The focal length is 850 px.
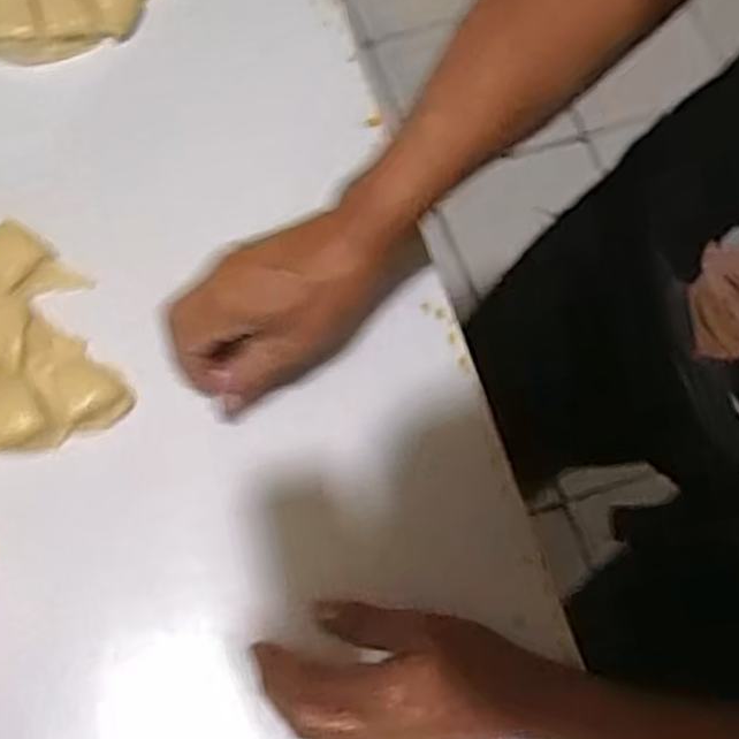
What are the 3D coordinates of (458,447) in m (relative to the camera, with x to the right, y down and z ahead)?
(0.056, 0.054, 0.572)

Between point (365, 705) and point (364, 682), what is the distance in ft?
0.041

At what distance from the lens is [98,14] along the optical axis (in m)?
0.634

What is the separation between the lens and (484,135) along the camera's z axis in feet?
1.508

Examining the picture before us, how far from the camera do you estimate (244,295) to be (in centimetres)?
49.6

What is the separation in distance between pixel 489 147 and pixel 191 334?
0.195 meters

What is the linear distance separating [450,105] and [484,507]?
25.1cm

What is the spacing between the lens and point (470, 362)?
1.962ft

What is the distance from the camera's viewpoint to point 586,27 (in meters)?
0.434

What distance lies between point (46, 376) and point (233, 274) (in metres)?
0.148

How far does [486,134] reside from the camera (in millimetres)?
460

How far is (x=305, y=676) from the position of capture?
466 millimetres

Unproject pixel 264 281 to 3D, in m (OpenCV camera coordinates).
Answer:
(-0.062, -0.049, 0.492)

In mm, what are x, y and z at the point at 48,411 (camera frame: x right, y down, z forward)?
(-206, 27, 520)

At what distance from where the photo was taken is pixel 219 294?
0.503 meters

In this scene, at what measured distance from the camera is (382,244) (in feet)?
1.591
